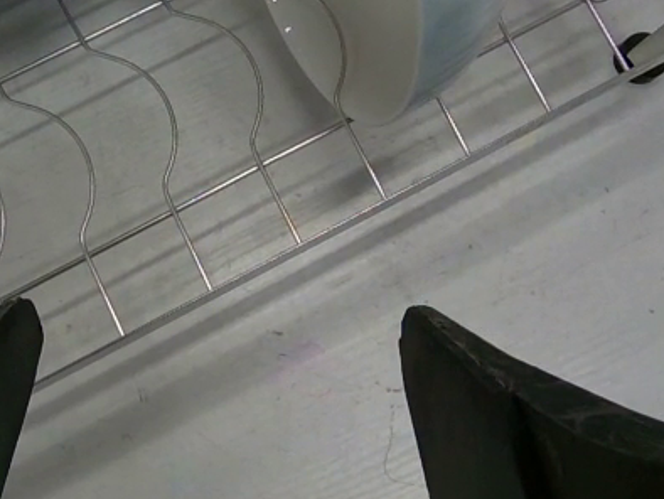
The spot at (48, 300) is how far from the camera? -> 28.7 centimetres
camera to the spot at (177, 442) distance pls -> 28.6 centimetres
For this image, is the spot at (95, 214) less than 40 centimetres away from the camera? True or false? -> true
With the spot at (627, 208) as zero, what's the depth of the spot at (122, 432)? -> -4.4 centimetres
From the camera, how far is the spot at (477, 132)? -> 32.4 centimetres
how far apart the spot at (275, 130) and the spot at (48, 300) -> 13.2 centimetres
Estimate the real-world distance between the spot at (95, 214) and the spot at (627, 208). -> 24.8 centimetres
